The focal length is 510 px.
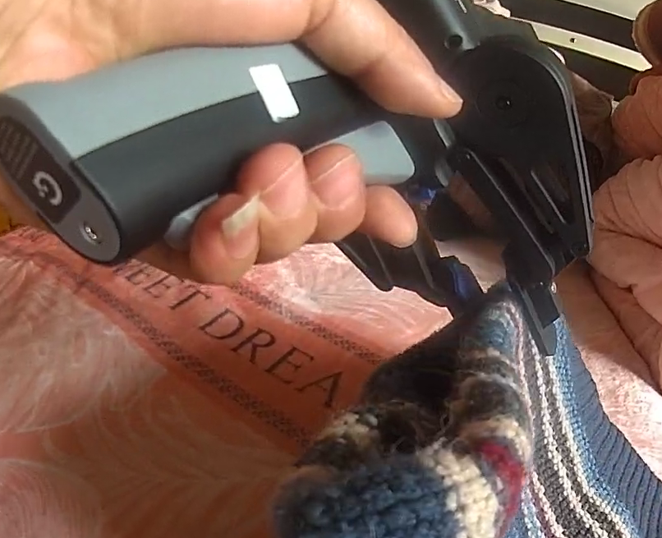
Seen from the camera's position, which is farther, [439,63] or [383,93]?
[439,63]

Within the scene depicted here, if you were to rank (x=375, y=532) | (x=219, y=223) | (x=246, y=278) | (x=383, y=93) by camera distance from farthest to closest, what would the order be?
(x=246, y=278)
(x=383, y=93)
(x=219, y=223)
(x=375, y=532)

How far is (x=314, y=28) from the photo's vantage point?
12.0 centimetres

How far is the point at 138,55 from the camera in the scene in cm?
9.7

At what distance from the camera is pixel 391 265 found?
0.775 feet

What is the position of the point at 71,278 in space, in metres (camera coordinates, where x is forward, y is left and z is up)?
(0.487, 0.275, 0.006)

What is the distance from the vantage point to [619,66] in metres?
1.309

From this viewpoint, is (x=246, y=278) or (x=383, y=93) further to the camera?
(x=246, y=278)

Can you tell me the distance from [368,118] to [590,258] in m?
0.576

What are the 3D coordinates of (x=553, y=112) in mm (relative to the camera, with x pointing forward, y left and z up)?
(149, -69, 55)

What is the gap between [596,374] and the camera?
16.91 inches

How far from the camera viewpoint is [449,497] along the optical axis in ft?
0.236

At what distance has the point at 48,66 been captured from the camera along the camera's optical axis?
0.262 feet

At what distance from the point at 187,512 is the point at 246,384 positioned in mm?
123

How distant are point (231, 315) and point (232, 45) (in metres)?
0.357

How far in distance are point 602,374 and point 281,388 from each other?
0.304 metres

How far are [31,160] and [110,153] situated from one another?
1.7cm

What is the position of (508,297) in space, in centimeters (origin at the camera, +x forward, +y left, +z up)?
(20.6, -7.5, -1.1)

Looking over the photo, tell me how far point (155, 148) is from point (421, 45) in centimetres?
9.5

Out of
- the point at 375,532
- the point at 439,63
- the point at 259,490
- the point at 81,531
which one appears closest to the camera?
the point at 375,532

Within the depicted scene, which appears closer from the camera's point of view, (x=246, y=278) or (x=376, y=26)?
(x=376, y=26)

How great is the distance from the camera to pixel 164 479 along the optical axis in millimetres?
278

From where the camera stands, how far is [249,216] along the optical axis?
0.107 meters
